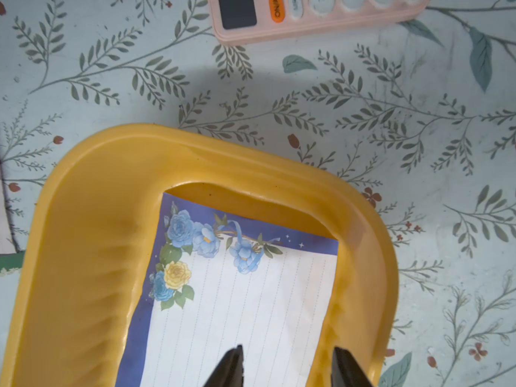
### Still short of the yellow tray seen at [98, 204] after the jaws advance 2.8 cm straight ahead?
yes

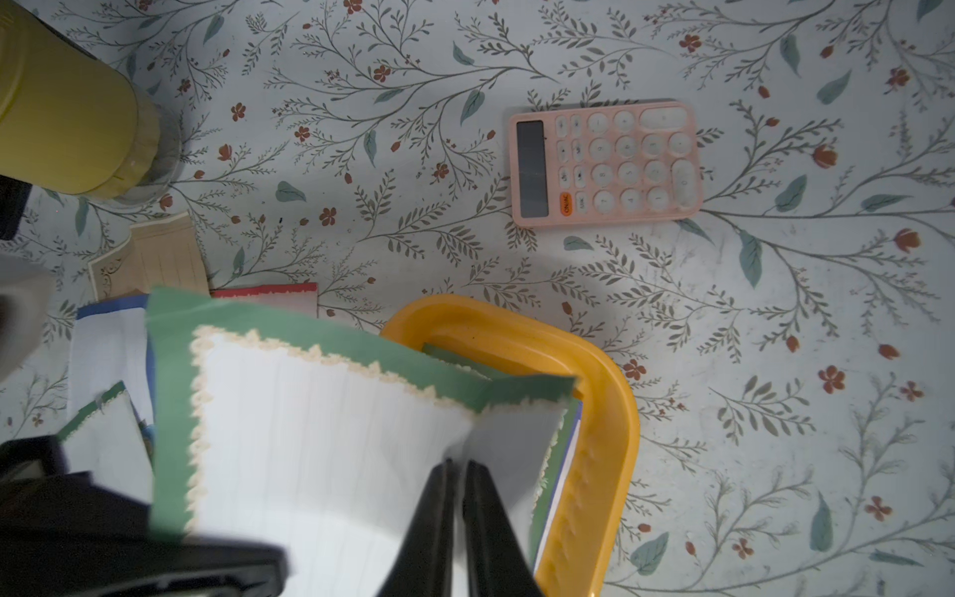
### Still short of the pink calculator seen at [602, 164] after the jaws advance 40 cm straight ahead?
no

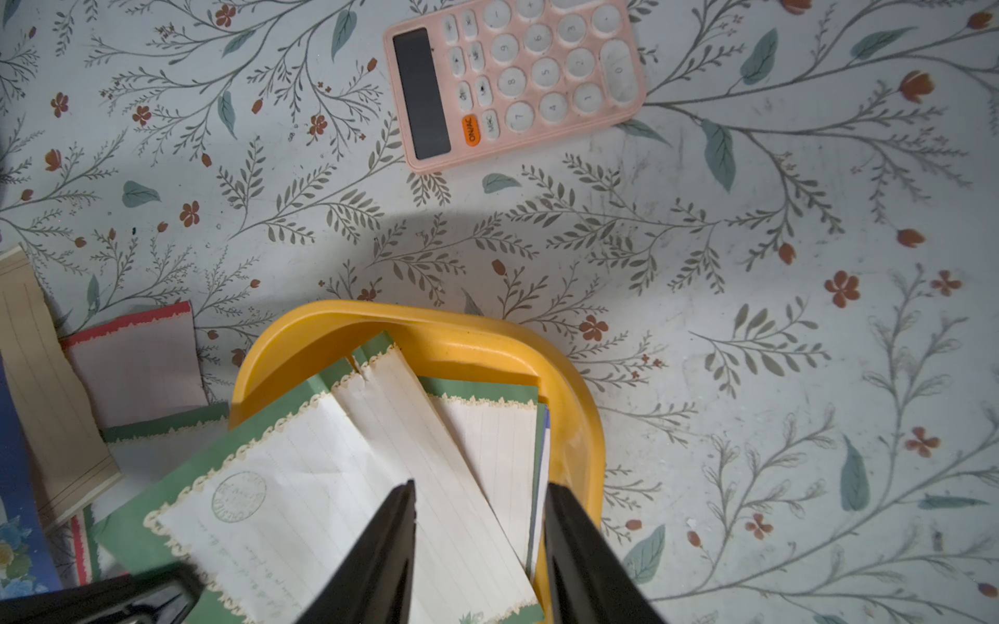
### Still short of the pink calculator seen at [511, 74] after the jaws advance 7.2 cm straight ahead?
yes

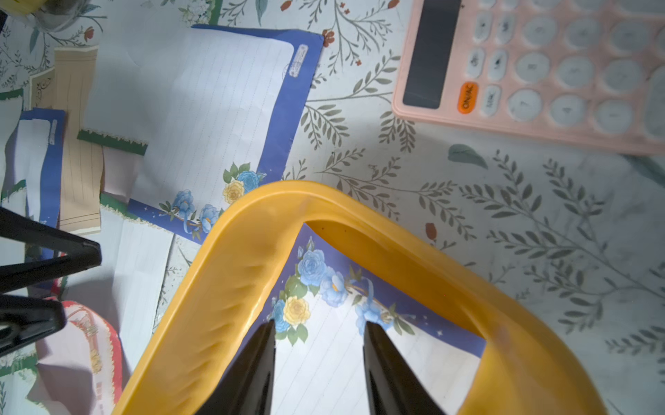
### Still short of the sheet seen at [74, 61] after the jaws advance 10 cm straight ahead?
yes

